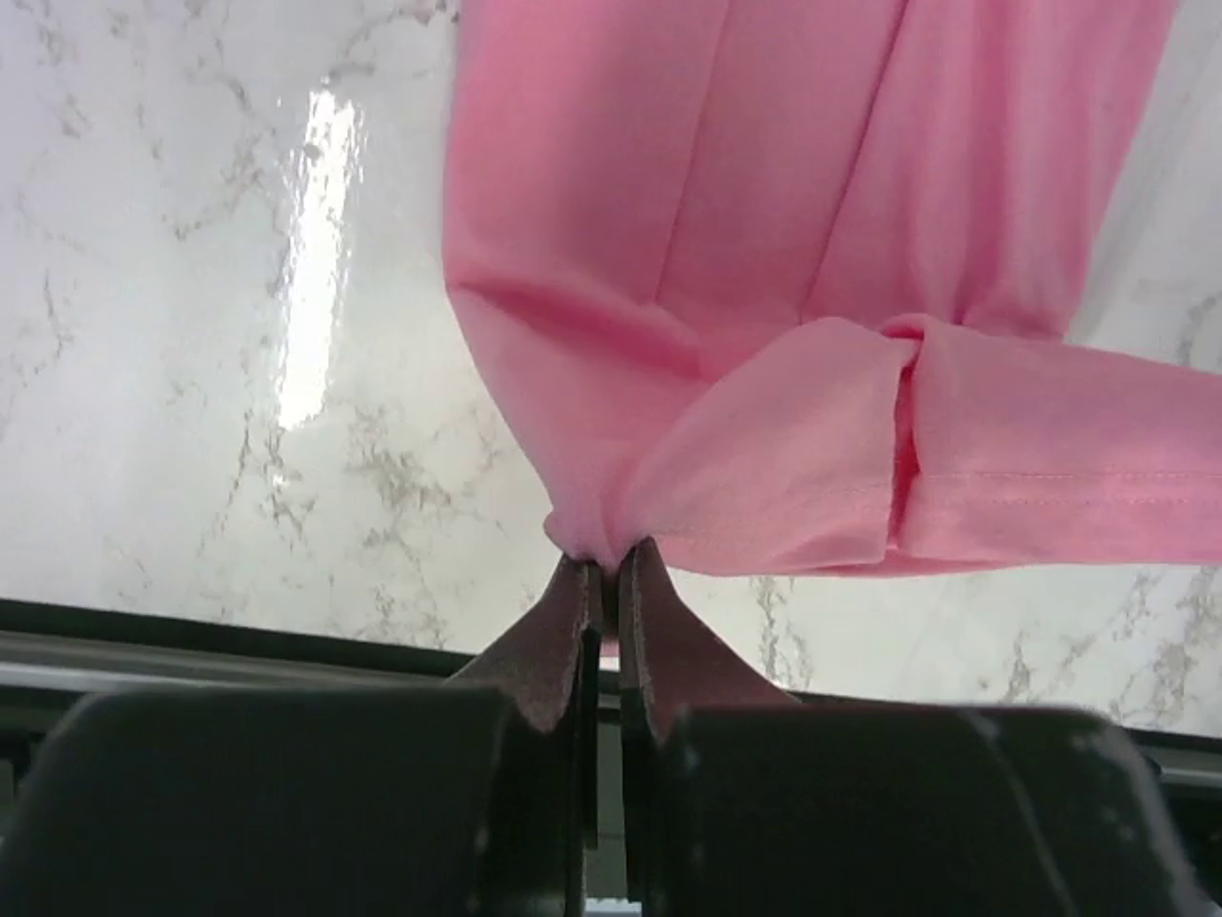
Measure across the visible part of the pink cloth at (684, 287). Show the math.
True size ≈ 24.8 cm
Edges: (449, 287), (1081, 287)
Size in the image = 1081 − 449 = 632 px
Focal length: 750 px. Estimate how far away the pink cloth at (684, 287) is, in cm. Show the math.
Distance from the camera = focal length × true size / size in the image = 750 × 24.8 / 632 = 29.4 cm
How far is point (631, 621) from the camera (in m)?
0.099
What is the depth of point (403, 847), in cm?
3.0
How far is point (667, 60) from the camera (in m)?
0.246
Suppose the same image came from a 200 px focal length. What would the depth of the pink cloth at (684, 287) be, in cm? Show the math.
Distance from the camera = focal length × true size / size in the image = 200 × 24.8 / 632 = 7.8 cm
